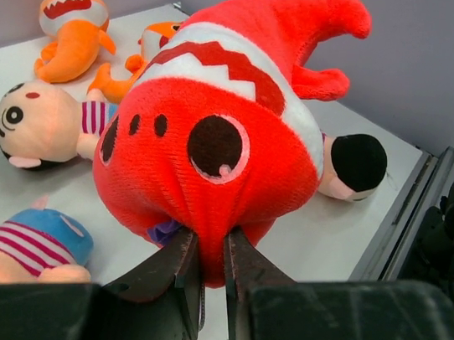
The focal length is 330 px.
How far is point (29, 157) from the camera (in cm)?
37.4
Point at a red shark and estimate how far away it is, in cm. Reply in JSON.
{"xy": [224, 125], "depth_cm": 11.5}
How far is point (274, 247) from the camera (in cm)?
42.9
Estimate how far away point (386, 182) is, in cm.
55.6
